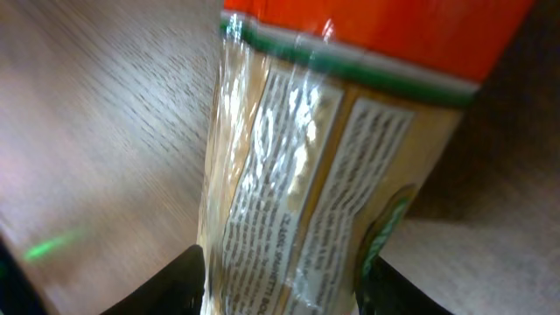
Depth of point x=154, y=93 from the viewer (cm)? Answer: 15.3
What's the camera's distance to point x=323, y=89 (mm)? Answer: 61
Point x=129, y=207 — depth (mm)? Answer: 189
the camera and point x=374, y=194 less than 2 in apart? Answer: No.
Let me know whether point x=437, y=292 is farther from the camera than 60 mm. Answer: Yes.
